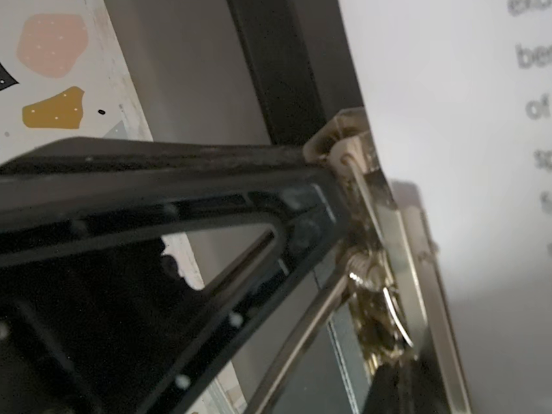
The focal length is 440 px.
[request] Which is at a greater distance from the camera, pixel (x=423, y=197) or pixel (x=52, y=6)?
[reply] pixel (x=52, y=6)
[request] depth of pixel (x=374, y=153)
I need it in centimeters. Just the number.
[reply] 8.4
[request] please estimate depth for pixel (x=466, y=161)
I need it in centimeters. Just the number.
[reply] 6.0
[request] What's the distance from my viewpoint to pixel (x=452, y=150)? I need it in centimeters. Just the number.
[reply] 6.2
